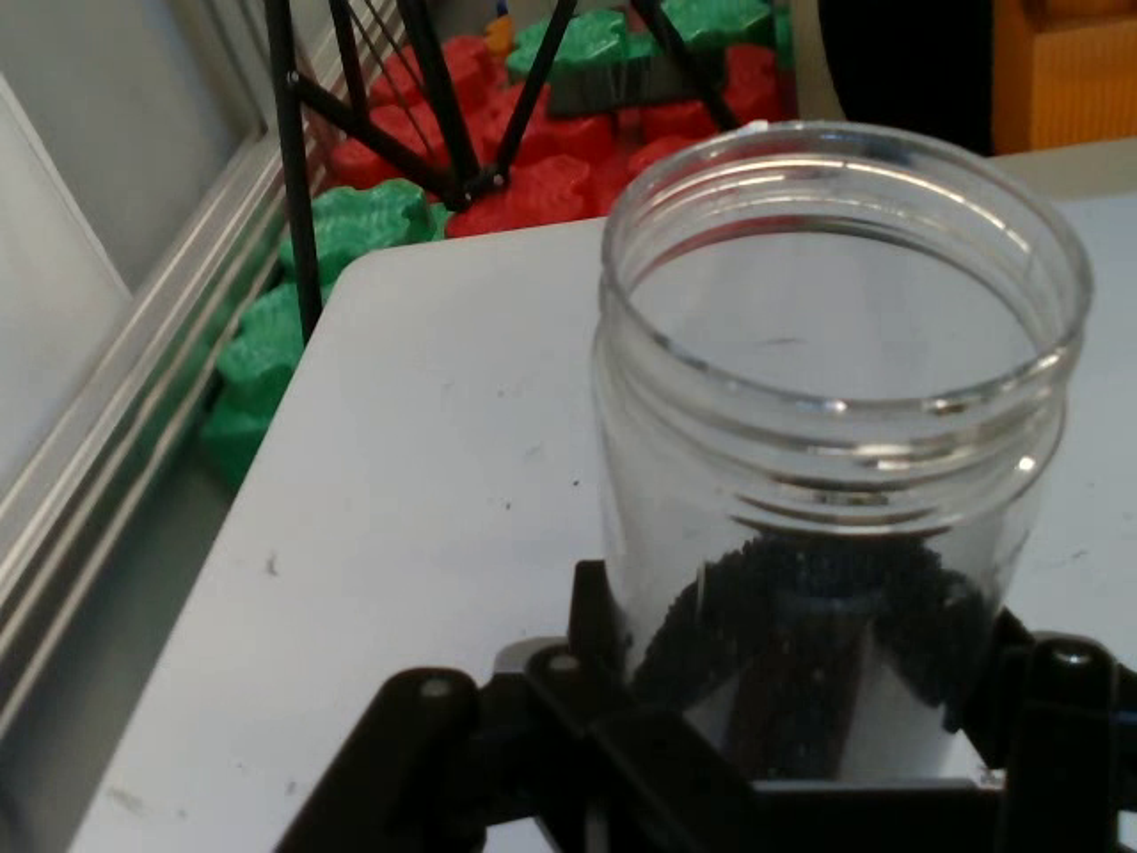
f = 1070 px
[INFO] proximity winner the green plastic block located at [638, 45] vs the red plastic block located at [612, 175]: red plastic block
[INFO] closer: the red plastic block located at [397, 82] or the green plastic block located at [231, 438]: green plastic block
